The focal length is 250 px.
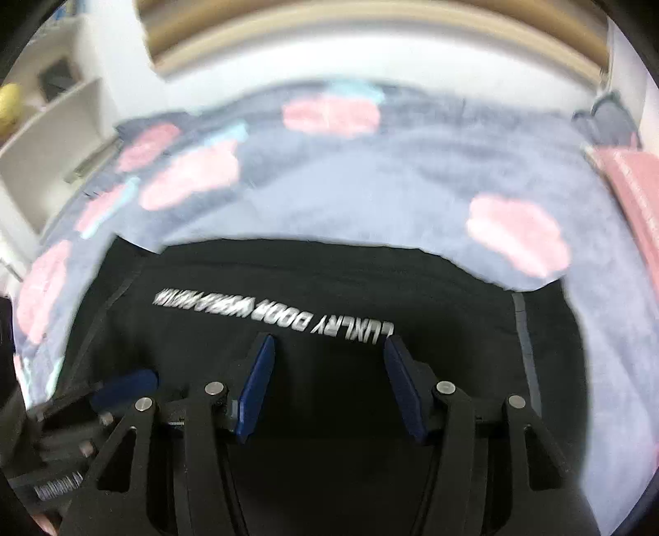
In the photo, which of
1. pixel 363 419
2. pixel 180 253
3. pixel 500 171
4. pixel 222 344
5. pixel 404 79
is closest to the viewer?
pixel 363 419

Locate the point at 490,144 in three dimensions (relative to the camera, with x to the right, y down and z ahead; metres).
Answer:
(0.301, -0.238, 0.354)

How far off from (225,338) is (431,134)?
0.45 metres

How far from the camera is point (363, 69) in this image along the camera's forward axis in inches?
19.15

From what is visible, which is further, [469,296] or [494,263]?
[494,263]

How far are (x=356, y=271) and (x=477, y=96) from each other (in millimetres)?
661

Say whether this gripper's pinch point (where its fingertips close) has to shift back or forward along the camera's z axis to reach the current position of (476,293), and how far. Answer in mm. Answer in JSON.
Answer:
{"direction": "forward", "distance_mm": 23}

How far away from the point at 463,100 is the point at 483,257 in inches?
18.19

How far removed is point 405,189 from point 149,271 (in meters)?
0.31

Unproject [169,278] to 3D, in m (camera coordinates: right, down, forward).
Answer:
(-0.128, 0.003, 0.178)

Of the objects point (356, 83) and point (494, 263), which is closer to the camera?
point (494, 263)

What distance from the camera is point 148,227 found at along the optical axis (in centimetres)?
33.8

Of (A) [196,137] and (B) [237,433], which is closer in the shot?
(B) [237,433]

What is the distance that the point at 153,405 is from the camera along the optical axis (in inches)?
2.48

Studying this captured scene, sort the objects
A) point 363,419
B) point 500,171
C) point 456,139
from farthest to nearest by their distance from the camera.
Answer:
1. point 456,139
2. point 500,171
3. point 363,419

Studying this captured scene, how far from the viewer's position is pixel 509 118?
0.38 metres

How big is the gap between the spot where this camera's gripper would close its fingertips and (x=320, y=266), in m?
0.05

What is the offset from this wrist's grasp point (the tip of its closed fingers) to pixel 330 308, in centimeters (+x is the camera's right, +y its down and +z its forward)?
(0.1, -1.8, 1.0)

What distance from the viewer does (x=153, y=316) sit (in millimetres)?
164

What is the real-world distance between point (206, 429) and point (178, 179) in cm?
48.1

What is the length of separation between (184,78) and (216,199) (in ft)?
1.90

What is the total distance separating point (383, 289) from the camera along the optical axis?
0.465 feet

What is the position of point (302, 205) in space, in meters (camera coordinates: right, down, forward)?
(-0.033, -0.088, 0.319)

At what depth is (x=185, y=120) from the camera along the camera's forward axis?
0.60m

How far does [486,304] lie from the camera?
5.85 inches

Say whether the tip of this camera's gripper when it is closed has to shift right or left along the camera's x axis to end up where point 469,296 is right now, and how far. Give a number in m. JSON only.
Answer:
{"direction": "right", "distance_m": 0.092}

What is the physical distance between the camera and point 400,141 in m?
0.39
